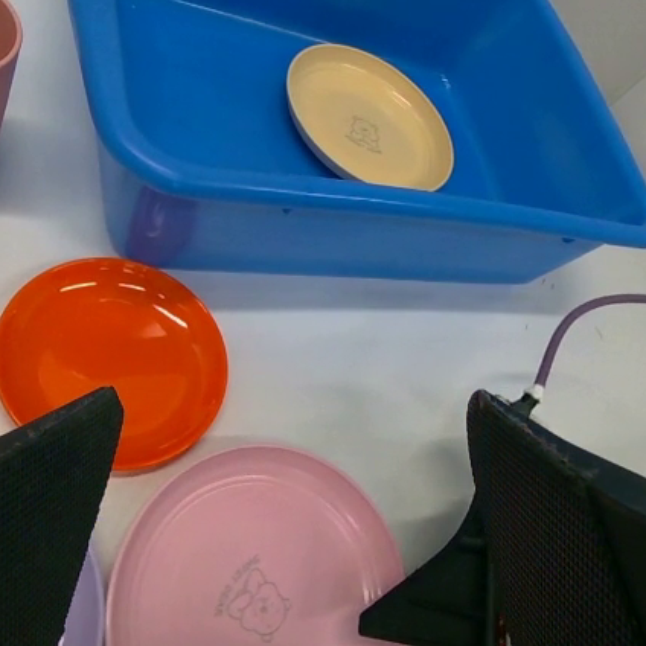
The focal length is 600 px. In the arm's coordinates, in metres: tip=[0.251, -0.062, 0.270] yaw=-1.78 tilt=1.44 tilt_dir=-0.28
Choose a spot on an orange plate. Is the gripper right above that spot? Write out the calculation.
Orange plate: pixel (98, 322)
Where the gripper would land: (102, 563)
Offset right in the picture ≈ -0.032 m
Offset up in the picture ≈ 0.152 m
Picture right, in the arm's axes = (cos(yaw), sin(yaw)) = (cos(-1.78), sin(-1.78)) = (-0.208, -0.978)
Picture up, in the arm's axes = (-sin(yaw), cos(yaw)) = (0.978, -0.208)
Move = offset right × picture right + offset up × picture up = -0.032 × (-0.208, -0.978) + 0.152 × (0.978, -0.208) = (0.155, 0.000) m
New position = tip + move = (0.251, -0.062) + (0.155, 0.000) = (0.406, -0.062) m
Length of the move = √(0.155² + 0.000²) = 0.155 m
Lined up (within 0.02 m)? 0.155 ≥ 0.02, so no
